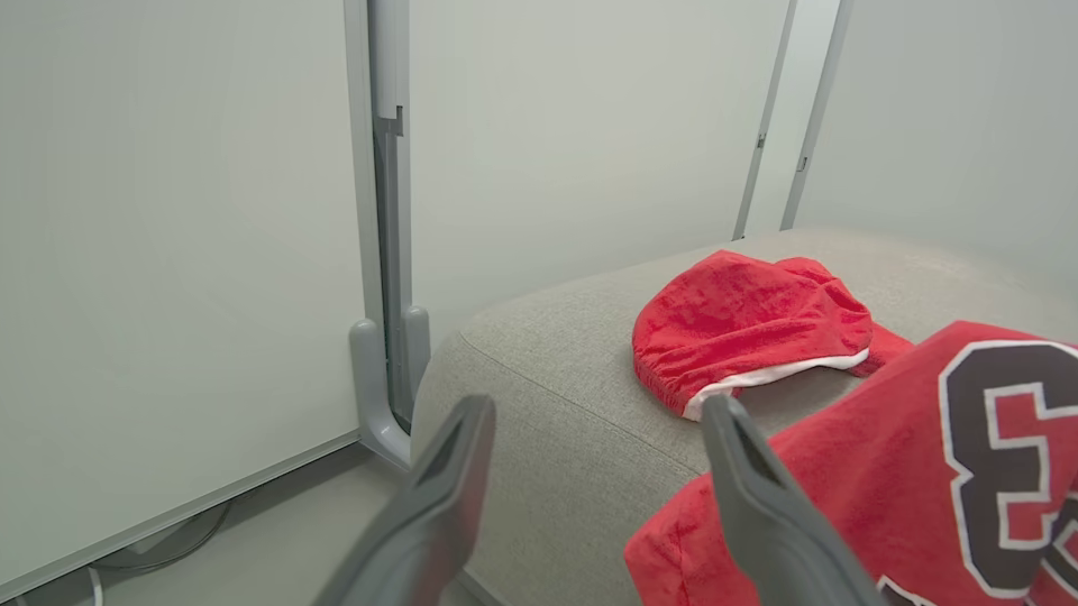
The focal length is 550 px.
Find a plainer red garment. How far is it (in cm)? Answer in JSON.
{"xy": [754, 320], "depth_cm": 39.1}
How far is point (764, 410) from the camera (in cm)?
38.2
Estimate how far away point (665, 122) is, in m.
1.053
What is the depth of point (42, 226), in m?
0.420
